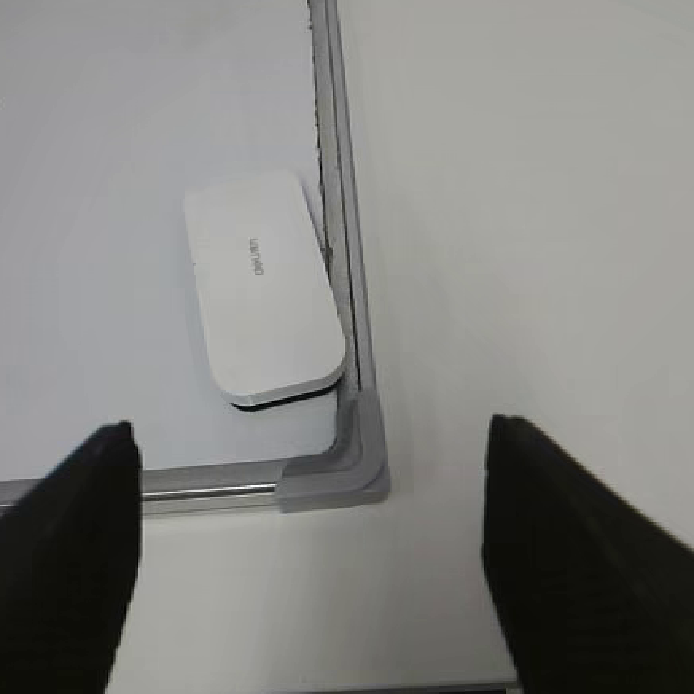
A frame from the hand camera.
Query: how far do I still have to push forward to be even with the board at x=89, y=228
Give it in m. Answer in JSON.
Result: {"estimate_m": 0.318}
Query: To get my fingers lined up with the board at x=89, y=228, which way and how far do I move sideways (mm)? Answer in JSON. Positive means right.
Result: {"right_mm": -115}
